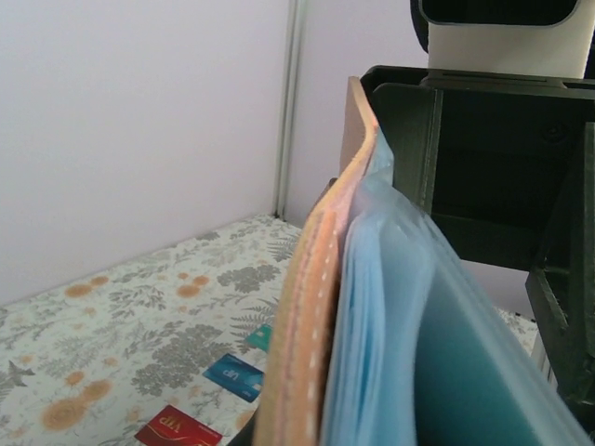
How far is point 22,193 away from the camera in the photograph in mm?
624

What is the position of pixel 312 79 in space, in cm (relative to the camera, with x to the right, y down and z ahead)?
(3.9, -34.9, 97.6)

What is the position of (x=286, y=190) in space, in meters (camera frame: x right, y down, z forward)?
(-0.028, -0.088, 1.115)

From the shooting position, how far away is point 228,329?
0.648 metres

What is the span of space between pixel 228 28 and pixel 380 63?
32.7cm

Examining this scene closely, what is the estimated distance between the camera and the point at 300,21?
94.7 centimetres

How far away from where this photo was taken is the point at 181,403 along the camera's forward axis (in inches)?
20.10

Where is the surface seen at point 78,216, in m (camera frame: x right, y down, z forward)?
(-0.371, -0.010, 0.703)

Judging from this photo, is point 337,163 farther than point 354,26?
Yes

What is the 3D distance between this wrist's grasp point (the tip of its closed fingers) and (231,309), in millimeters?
624

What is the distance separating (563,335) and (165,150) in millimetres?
794

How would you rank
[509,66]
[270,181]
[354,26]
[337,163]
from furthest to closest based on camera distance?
[270,181] → [337,163] → [354,26] → [509,66]

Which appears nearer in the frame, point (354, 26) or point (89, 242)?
point (89, 242)

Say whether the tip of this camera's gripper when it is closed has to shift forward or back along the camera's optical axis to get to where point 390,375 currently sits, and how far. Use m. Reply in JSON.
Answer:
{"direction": "back", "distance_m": 0.046}

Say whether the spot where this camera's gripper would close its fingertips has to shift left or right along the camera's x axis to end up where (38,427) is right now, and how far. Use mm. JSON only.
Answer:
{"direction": "left", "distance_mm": 297}

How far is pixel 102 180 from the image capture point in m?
0.716

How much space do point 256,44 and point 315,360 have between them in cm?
94.1

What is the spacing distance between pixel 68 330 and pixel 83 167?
0.852 feet

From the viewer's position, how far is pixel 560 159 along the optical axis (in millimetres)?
123

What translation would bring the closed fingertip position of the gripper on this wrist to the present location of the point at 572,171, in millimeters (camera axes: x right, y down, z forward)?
(70, -49, 14)

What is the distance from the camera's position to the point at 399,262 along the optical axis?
0.194ft

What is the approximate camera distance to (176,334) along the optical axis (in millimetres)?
630

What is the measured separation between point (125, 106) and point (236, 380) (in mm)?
490

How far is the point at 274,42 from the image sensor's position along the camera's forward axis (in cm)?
93.3

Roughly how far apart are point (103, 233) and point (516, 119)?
758 millimetres

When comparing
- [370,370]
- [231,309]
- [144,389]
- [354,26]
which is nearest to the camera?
[370,370]

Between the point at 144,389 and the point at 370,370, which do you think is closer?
the point at 370,370
